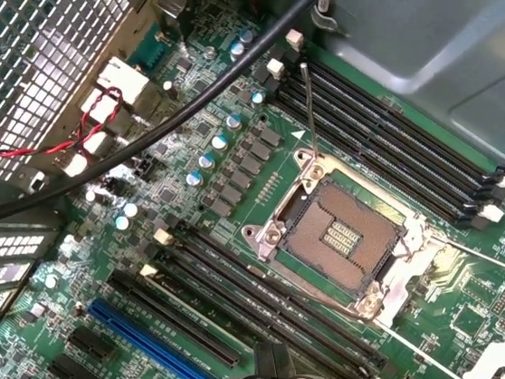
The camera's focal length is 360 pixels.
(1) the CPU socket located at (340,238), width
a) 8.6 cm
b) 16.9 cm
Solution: a
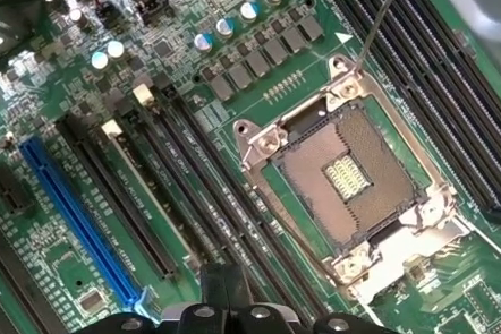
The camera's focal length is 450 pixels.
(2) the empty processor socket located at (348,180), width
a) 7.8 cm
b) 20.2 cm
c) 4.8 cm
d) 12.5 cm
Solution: c
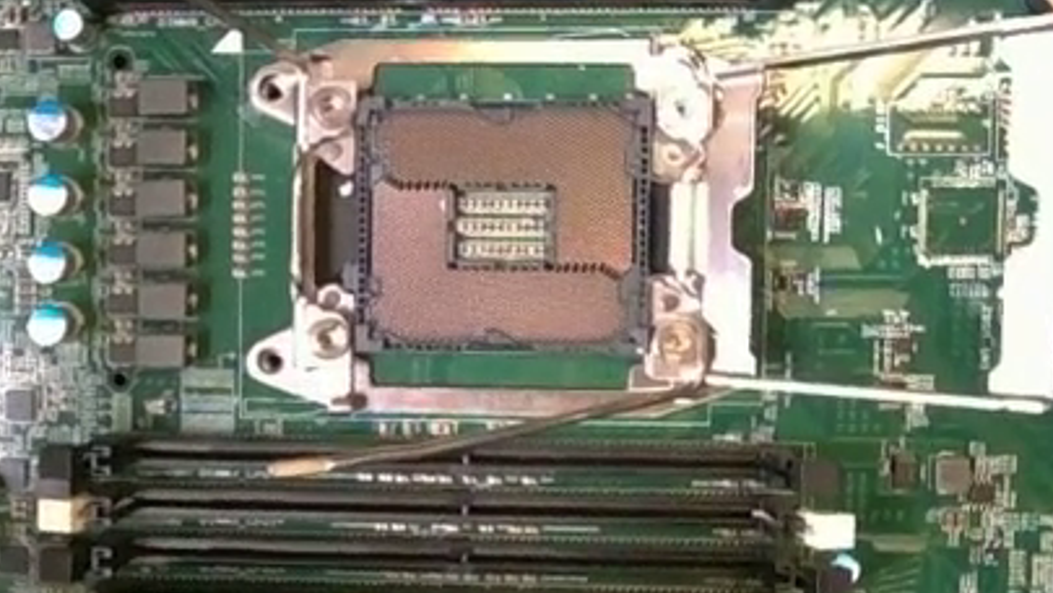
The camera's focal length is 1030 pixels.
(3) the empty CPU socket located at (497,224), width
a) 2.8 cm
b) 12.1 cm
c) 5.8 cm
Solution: c
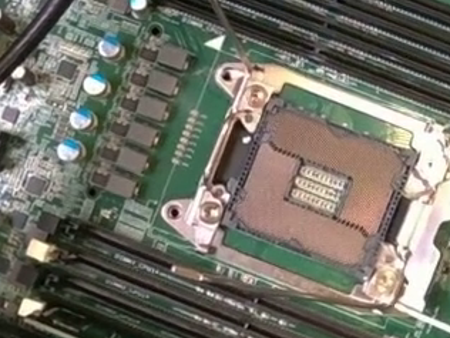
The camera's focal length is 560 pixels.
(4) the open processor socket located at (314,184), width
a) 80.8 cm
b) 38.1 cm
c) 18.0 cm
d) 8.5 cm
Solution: d
